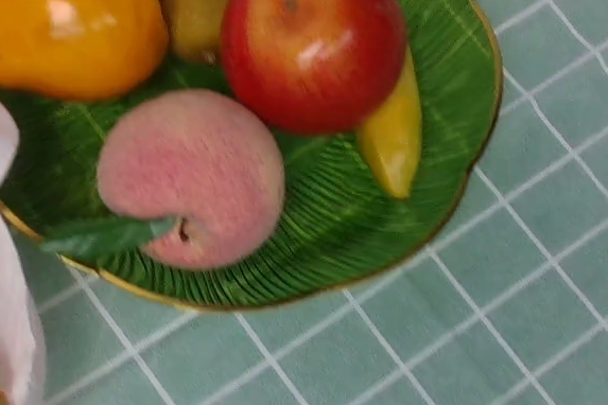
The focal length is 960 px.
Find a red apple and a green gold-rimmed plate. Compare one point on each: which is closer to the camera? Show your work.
Red apple: pixel (313, 24), depth ≈ 38.1 cm
Green gold-rimmed plate: pixel (350, 231), depth ≈ 44.5 cm
Comparison: 38.1 < 44.5
Closer to the camera: red apple
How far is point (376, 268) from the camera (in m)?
0.414
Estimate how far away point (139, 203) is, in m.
0.373
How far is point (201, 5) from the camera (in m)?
0.426
